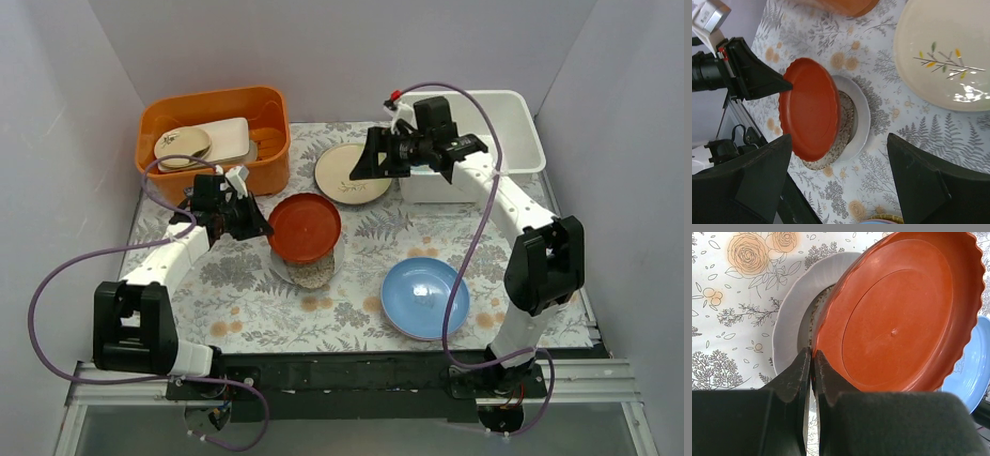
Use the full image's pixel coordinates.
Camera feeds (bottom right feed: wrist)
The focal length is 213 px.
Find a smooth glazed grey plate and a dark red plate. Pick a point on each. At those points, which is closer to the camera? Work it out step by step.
Smooth glazed grey plate: pixel (789, 318), depth ≈ 19.7 cm
Dark red plate: pixel (900, 304), depth ≈ 16.9 cm
Compare the depths: 16.9 < 19.7
Closer: dark red plate
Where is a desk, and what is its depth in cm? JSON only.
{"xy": [694, 304], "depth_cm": 18.6}
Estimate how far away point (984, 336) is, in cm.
42.0
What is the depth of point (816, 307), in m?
0.22
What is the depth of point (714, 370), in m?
0.21
